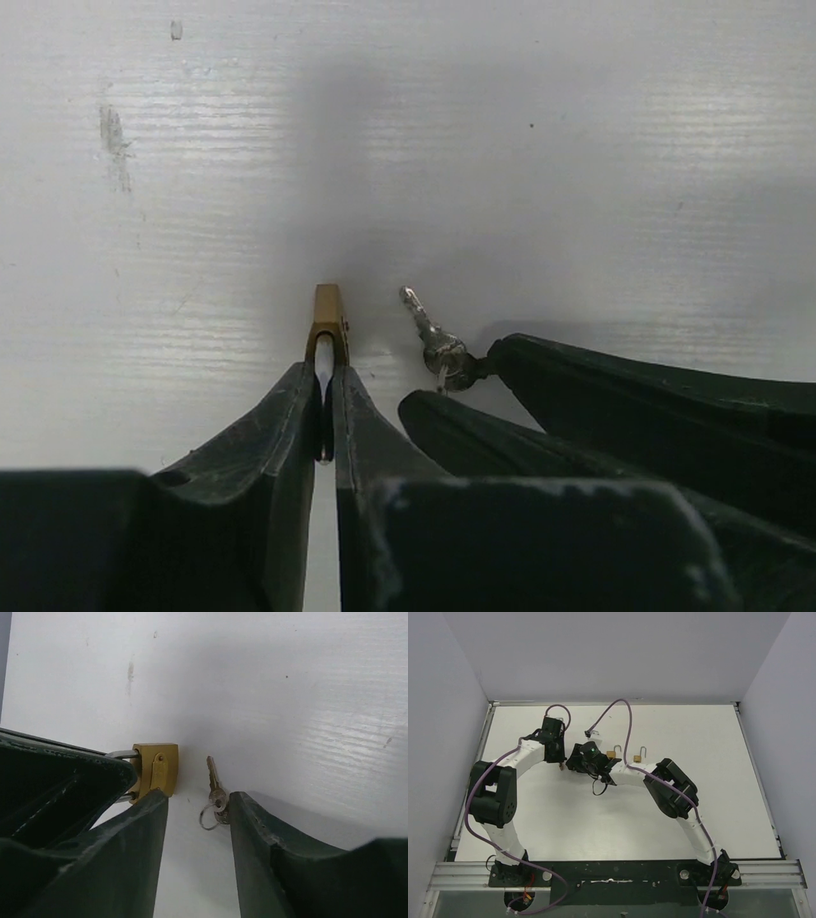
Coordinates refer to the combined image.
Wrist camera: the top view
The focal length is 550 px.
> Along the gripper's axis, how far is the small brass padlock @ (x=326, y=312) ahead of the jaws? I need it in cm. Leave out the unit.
1.7
